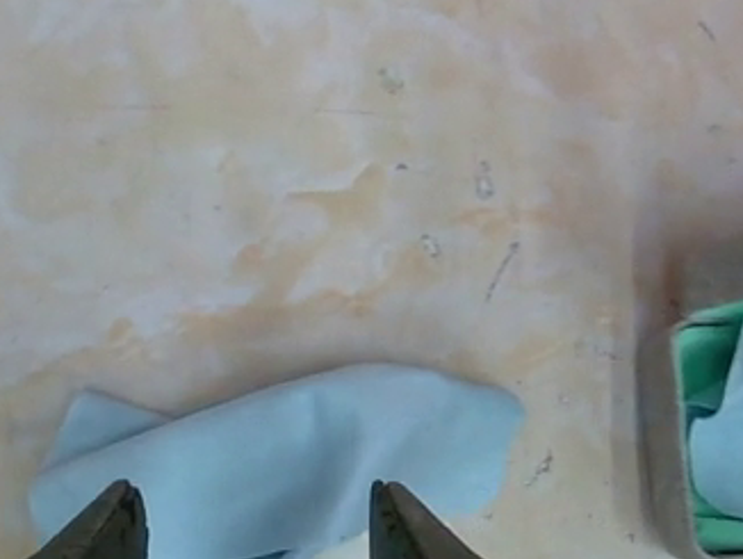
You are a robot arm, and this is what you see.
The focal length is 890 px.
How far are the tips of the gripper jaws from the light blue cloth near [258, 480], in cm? 6
